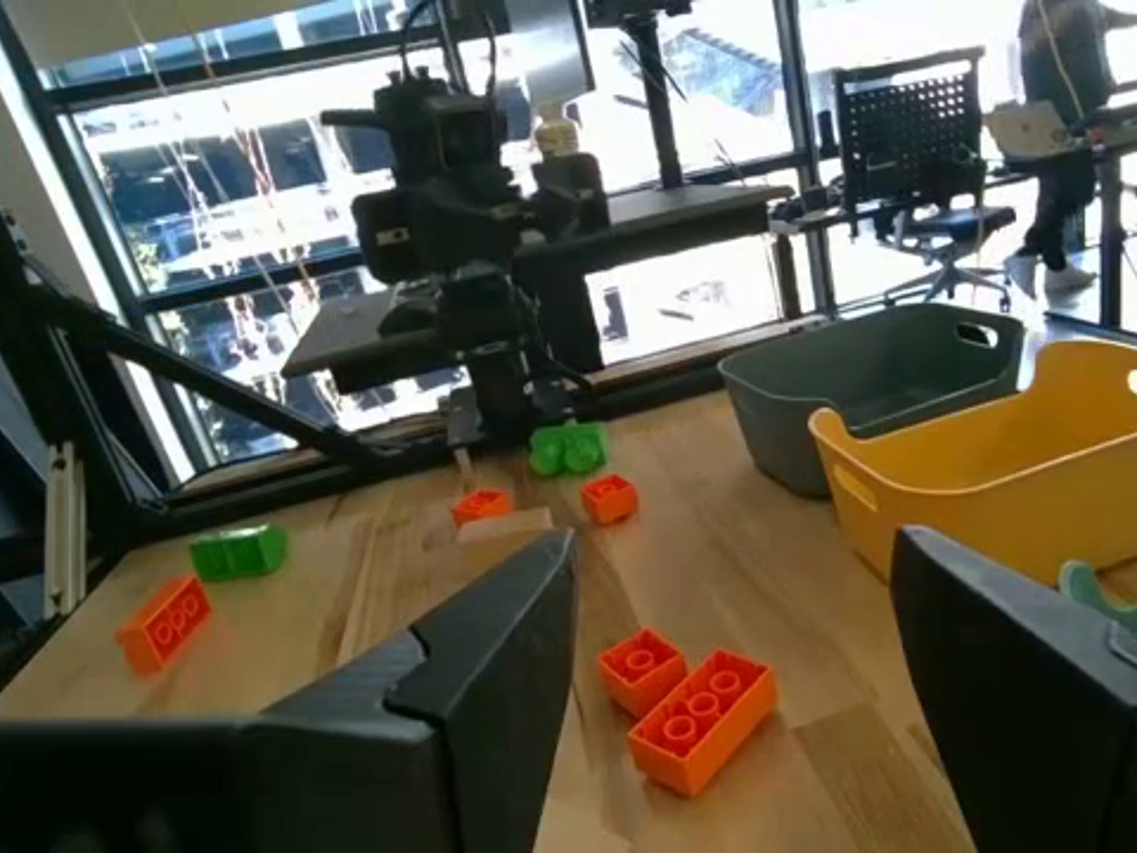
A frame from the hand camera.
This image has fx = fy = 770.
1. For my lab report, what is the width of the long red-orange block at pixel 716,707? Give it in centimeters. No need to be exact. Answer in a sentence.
The physical width of the long red-orange block at pixel 716,707 comes out to 4cm.
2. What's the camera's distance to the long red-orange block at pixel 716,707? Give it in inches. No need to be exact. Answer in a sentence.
Along the camera's viewing axis, the long red-orange block at pixel 716,707 is 13in out.
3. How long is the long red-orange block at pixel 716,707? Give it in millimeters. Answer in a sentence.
The object referred to as the long red-orange block at pixel 716,707 is roughly 66mm long.
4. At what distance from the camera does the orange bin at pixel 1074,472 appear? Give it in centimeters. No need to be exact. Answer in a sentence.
Measured from the camera, the orange bin at pixel 1074,472 is 35cm away.
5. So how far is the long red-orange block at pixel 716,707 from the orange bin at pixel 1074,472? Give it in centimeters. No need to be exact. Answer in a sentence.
The vector from the long red-orange block at pixel 716,707 to the orange bin at pixel 1074,472 has a length of 19cm.
